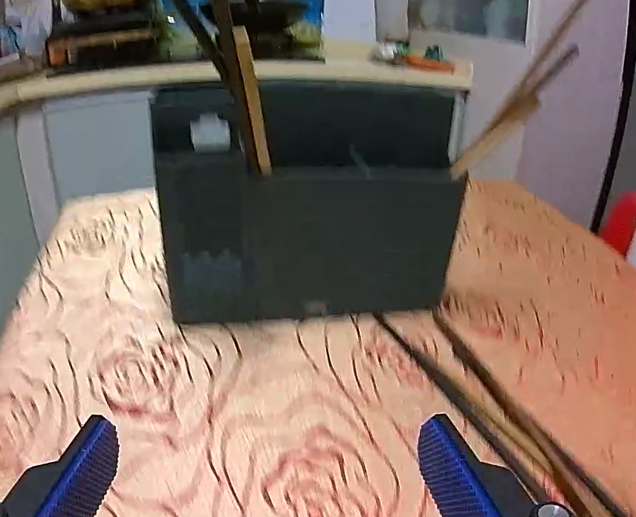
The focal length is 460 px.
Operator: What's the z-distance of the dark utensil holder box at 310,235 from the camera?
Robot: 30.2cm
Operator: The surface at 237,261 and the surface at 15,40: which one is nearer to the camera?
Robot: the surface at 237,261
Operator: Is the camera closer to the surface at 169,231 than to the surface at 67,197?
Robot: yes
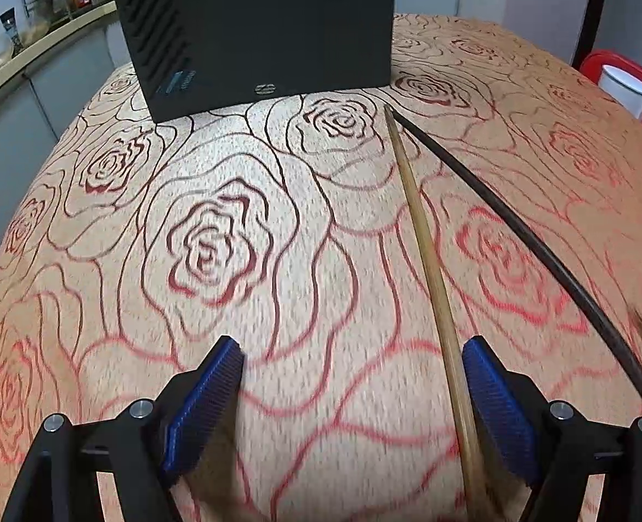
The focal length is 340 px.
Operator: What's the z-distance of the dark chopstick at 529,236 from the camera?
Robot: 14.5cm
Operator: The black utensil holder at 261,38 and the surface at 627,251: which one is nearer to the camera?
Robot: the surface at 627,251
Operator: Is the camera closer to the surface at 265,38 than to the surface at 143,337?
Robot: no
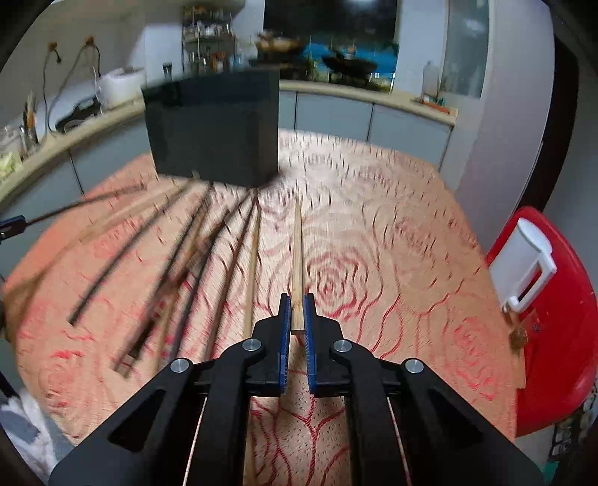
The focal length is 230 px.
Operator: What's the z-distance of the light bamboo chopstick at 297,254 from the camera?
Robot: 20.4cm
Operator: The surface at 313,127 and the black holder box at 217,126: which one is nearer to the camera?
Robot: the black holder box at 217,126
Operator: Is the camera closer to the surface at 202,151 than to the surface at 405,249?
Robot: no
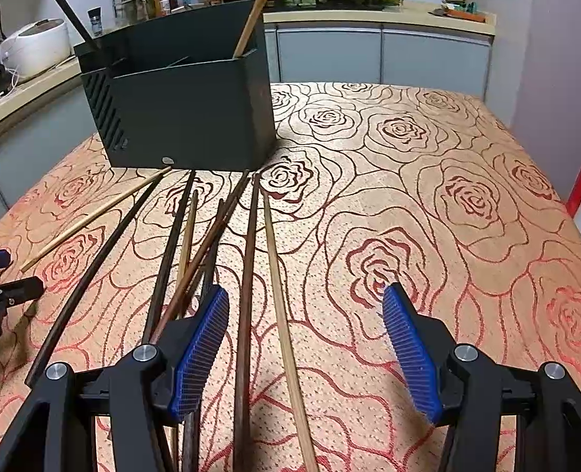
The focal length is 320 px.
Operator: What's the z-distance of the surface at 379,81 from the camera?
Robot: 99.2cm
Operator: The light chopstick at 285,331 and the surface at 218,257: which one is nearer to the camera?
Robot: the light chopstick at 285,331
Operator: Is the camera closer to the surface at 297,243 than to the dark chopstick at 245,314?
Robot: no
